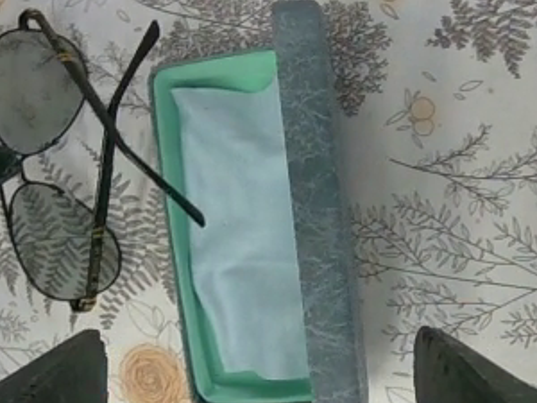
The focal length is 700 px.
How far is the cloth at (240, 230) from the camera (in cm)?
33.2
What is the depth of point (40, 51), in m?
0.37
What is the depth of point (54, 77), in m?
0.37
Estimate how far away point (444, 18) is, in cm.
29.5
